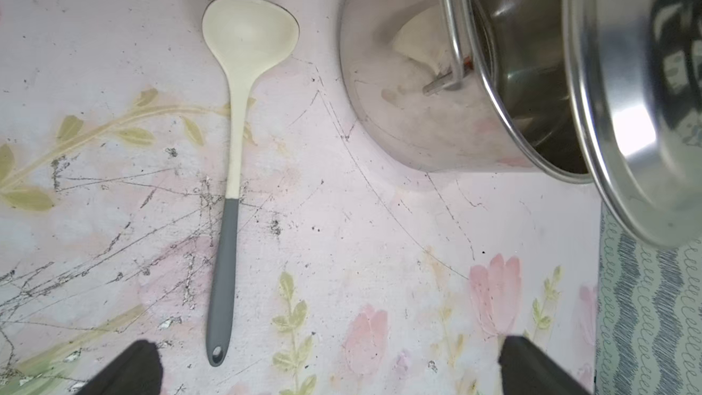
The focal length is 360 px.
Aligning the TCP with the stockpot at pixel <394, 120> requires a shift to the right.
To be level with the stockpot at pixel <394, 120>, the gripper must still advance 242 millimeters.
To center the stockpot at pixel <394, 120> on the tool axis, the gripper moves 59 millimeters right and 33 millimeters down.
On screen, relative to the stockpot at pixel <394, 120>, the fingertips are lower.
